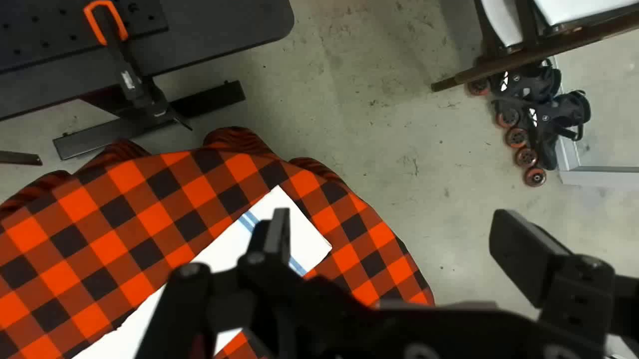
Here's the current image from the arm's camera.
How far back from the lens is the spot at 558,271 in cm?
11.1
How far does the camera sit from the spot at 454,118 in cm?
146.9
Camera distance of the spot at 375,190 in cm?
140.6
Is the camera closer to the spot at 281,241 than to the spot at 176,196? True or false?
true
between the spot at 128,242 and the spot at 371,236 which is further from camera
spot at 371,236
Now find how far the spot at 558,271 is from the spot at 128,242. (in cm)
61.2
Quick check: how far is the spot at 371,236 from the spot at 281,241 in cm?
56.9
